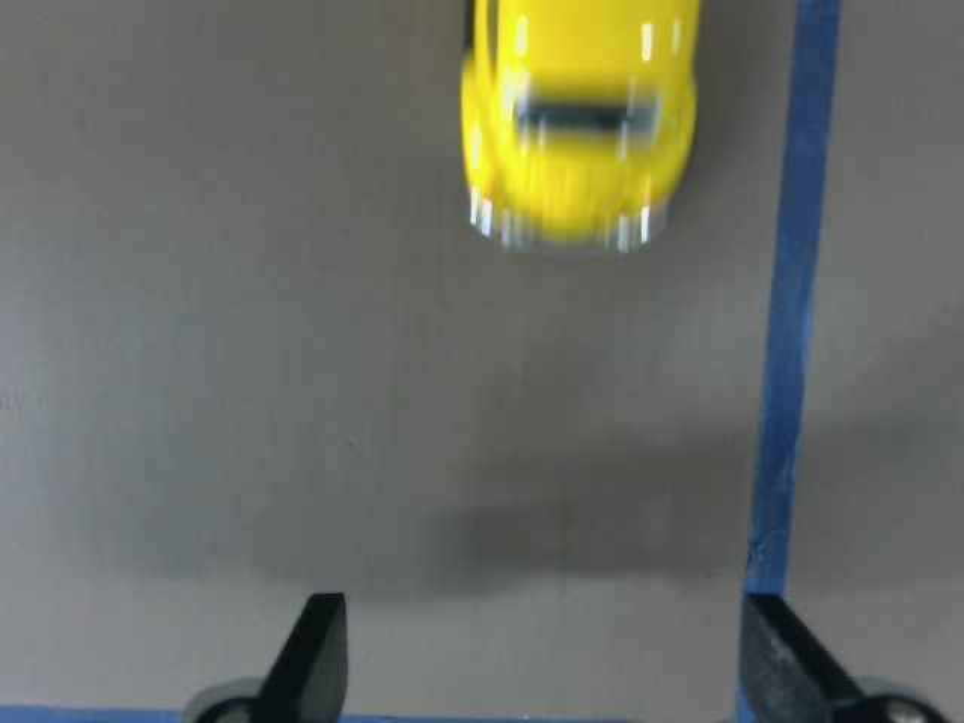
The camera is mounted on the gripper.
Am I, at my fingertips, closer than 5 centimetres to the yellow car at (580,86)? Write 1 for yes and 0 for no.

0

